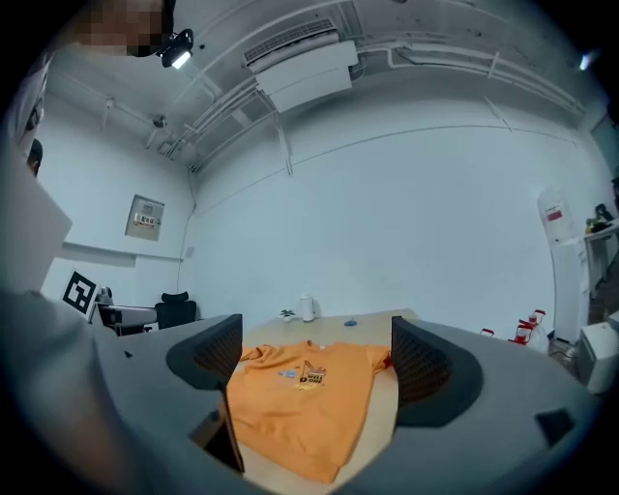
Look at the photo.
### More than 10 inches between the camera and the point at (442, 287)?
yep

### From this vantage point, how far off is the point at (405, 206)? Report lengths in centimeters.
Estimated at 90.0 centimeters.

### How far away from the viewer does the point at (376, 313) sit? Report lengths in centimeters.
About 85.0 centimeters.

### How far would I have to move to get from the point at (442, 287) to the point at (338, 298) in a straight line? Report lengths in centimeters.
Close to 70.2 centimeters.

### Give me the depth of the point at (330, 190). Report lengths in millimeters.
Looks like 1120 millimeters.

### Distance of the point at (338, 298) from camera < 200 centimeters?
yep

